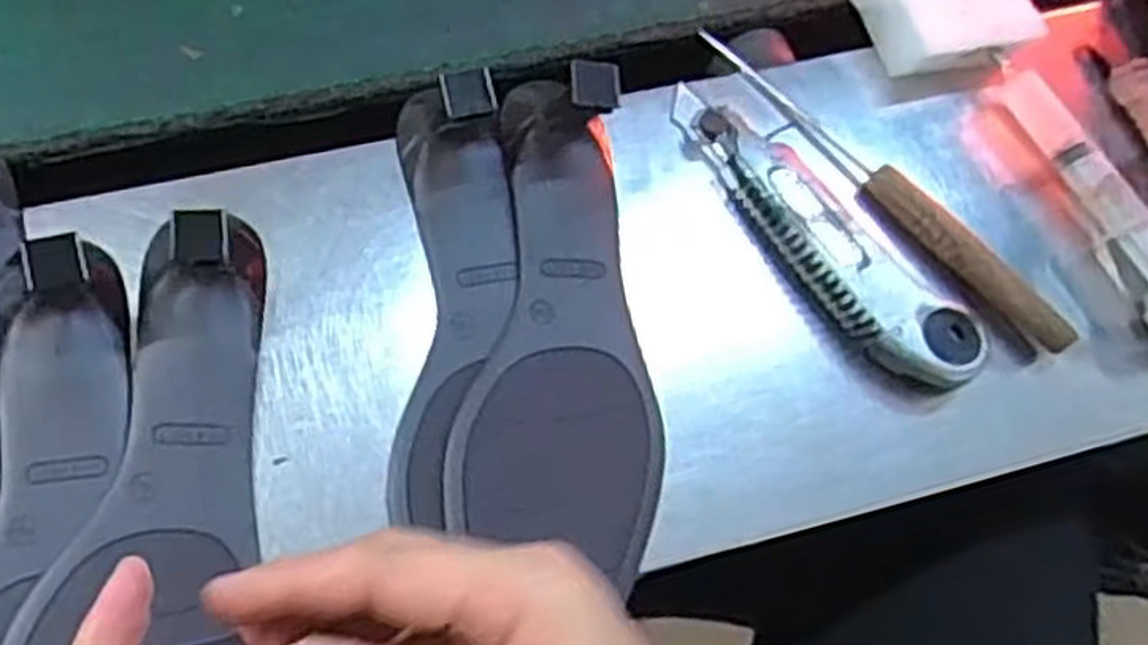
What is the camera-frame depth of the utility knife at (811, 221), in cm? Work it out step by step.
Edges: (671, 106), (969, 382)
True span across the line of sight ≈ 17.0 cm
Apparent span = √((969 - 671)² + (382 - 106)²) = 406 px
Focal length ≈ 1070 px
Depth = focal length × true span / apparent span = 1070 × 17.0 / 406 = 44.8 cm
